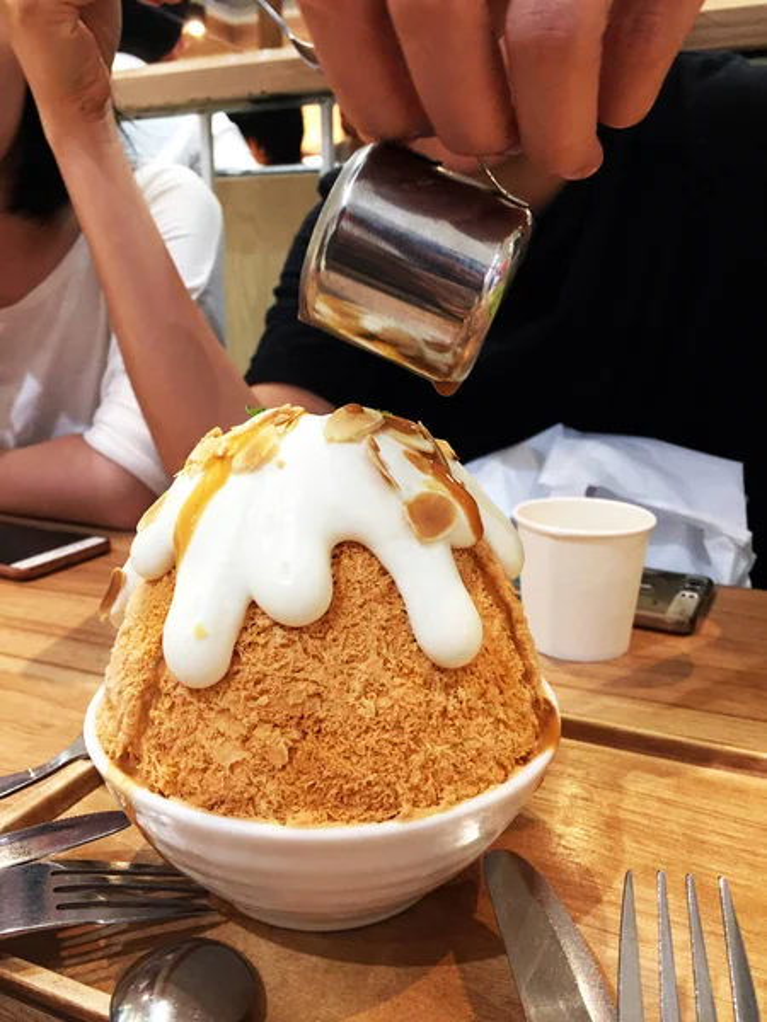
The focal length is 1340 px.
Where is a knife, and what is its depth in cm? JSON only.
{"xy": [544, 946], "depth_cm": 39.3}
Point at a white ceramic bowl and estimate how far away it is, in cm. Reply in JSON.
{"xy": [319, 854], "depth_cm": 38.0}
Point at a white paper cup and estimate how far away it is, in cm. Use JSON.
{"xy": [582, 574], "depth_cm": 57.5}
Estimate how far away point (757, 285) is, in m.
0.851
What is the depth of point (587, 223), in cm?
85.2
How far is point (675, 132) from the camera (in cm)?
85.1
